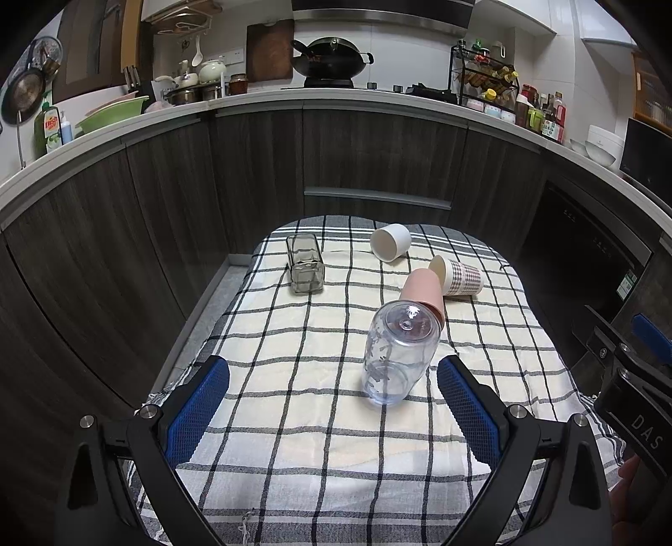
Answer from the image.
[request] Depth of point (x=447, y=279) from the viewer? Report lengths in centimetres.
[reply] Its depth is about 39.2 cm.
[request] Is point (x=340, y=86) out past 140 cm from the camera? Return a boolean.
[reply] False
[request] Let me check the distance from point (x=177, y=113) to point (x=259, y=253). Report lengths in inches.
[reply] Approximately 22.7 in.
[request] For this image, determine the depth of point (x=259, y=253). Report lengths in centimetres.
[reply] I'd estimate 51.7 cm.
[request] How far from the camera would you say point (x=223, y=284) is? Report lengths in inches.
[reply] I'd estimate 45.0 in.
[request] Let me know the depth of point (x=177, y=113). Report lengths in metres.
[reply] Depth: 0.562 m.
